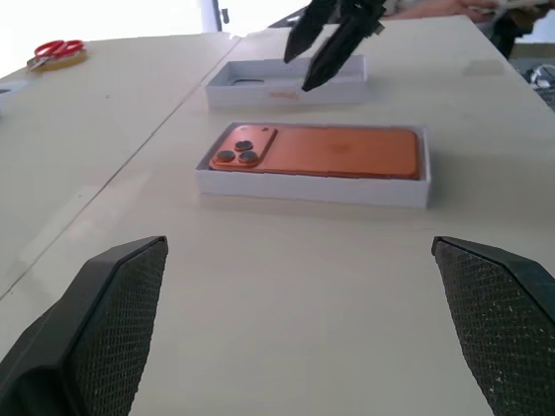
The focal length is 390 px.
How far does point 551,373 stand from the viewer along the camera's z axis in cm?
6.2

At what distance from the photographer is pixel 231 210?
0.993 ft

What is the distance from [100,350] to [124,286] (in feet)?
0.045

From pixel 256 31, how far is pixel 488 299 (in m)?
0.780

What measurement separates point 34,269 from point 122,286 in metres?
0.246

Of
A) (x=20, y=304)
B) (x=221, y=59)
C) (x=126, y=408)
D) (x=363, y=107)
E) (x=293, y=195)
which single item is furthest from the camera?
(x=221, y=59)

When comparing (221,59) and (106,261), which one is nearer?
(106,261)

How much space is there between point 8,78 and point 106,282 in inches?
32.02

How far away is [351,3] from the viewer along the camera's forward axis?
0.316 m

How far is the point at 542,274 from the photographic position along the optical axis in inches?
2.84

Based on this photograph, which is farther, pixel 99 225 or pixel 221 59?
pixel 221 59

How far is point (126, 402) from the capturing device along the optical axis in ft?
0.235

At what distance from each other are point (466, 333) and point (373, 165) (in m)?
0.204

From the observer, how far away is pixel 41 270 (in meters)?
0.268

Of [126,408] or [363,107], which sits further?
[363,107]

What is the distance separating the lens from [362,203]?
29.1 centimetres

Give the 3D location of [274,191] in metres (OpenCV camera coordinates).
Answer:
(-0.002, -0.013, 0.303)

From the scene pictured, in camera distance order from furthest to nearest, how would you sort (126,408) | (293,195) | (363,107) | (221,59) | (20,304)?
1. (221,59)
2. (363,107)
3. (293,195)
4. (20,304)
5. (126,408)

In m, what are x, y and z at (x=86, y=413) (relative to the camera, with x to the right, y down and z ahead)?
(-0.030, 0.032, 0.059)

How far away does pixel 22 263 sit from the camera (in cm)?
27.6

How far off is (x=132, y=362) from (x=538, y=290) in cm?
7.6

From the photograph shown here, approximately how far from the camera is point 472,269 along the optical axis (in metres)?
0.086

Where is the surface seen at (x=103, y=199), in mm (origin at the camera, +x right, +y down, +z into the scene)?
(-151, -8, 333)
